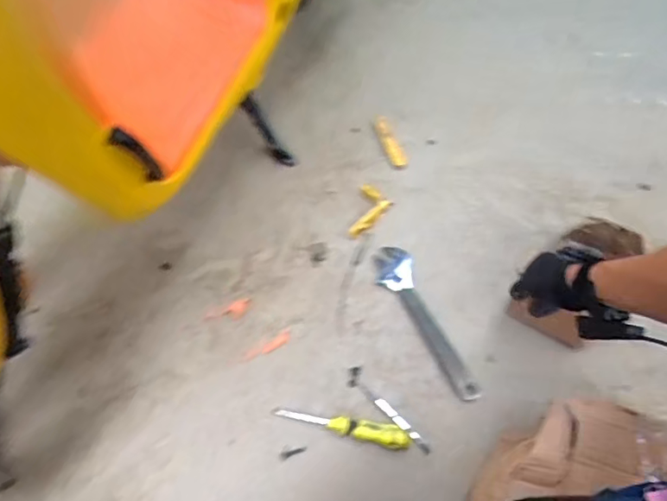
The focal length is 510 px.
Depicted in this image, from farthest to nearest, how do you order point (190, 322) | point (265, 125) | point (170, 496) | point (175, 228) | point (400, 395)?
point (265, 125) → point (175, 228) → point (190, 322) → point (400, 395) → point (170, 496)

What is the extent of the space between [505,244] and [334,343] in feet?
1.212

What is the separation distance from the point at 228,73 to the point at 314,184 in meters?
0.285

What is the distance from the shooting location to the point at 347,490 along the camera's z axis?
0.708 metres

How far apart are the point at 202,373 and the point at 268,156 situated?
46.7 centimetres

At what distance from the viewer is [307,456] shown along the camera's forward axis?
0.735 metres

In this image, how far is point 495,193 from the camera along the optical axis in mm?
1027

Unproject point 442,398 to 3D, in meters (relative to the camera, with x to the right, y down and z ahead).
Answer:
(0.168, 0.228, 0.778)

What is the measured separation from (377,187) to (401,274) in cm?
20.7

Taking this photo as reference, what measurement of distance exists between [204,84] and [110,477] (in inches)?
31.13

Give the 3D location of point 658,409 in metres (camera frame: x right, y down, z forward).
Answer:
(0.499, 0.245, 0.777)

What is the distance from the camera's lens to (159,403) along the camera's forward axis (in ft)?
2.561

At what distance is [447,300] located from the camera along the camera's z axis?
2.916ft

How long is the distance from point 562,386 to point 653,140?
0.555m

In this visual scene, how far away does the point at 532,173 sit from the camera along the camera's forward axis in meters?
1.045

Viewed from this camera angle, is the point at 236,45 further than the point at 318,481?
Yes

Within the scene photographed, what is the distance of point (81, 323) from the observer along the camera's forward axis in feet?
2.800

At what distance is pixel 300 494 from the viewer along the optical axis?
2.327ft

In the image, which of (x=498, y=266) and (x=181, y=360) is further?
(x=498, y=266)

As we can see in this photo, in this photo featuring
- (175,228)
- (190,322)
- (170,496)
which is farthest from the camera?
(175,228)

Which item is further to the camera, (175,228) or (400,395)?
(175,228)

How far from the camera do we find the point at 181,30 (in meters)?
1.068

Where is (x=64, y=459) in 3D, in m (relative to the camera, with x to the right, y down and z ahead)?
(-0.390, 0.303, 0.733)
